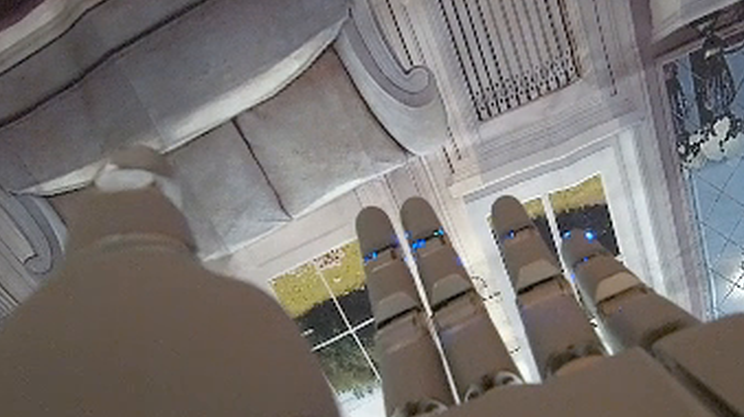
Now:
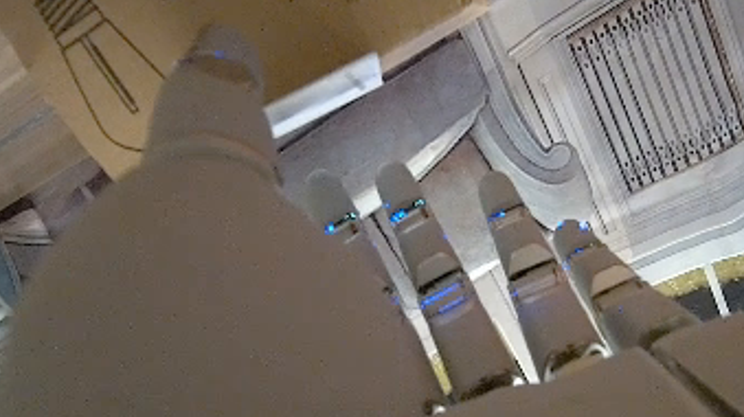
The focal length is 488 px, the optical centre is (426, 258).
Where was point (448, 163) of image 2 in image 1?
[313, 74]
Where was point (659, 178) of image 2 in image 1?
[505, 110]
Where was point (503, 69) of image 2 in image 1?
out of view
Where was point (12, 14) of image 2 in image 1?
out of view
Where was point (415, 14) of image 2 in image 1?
out of view
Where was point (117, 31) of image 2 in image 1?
out of view
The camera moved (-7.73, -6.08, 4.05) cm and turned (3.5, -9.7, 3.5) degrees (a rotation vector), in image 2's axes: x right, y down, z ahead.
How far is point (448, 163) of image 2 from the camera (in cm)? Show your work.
Match in image 1: (313, 74)
Lens distortion: small, but non-square pixels can throw off triangulation
Depth ≈ 62.1 cm
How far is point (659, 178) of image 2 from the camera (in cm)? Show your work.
Match in image 1: (505, 110)
Lens distortion: small, but non-square pixels can throw off triangulation
Depth ≈ 58.2 cm
